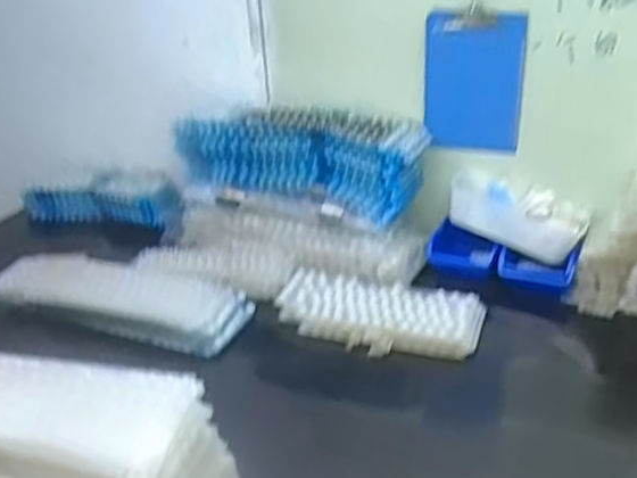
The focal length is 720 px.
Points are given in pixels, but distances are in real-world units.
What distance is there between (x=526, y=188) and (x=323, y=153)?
1.122 ft

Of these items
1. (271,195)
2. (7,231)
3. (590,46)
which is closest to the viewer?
(590,46)

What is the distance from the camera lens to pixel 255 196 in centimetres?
131.1

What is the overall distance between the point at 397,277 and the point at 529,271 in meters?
0.23

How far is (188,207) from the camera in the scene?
1.35m

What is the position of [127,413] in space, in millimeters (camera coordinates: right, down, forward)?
(-194, 178, 741)

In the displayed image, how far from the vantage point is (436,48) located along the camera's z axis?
45.39 inches

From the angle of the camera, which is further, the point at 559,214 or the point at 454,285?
the point at 454,285

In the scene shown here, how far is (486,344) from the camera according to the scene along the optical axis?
127.8 centimetres

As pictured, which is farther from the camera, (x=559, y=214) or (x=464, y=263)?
(x=464, y=263)

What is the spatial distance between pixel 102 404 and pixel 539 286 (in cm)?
76.0

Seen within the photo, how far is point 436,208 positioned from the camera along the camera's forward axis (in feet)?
4.08

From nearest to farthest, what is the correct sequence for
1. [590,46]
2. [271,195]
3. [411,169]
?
[590,46], [411,169], [271,195]

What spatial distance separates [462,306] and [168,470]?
0.56 metres

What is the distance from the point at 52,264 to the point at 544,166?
2.927ft

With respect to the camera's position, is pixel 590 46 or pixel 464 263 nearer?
pixel 590 46

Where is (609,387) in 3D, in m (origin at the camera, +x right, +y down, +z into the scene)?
(0.486, 0.248, 1.193)

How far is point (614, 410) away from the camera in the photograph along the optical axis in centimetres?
119.3

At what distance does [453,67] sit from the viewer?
117.3cm

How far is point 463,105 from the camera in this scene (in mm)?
1204

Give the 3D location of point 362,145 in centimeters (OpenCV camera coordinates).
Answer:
(7.2, -15.5, 118.5)

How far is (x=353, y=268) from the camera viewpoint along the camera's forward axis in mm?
1232

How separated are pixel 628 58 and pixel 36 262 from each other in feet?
3.53
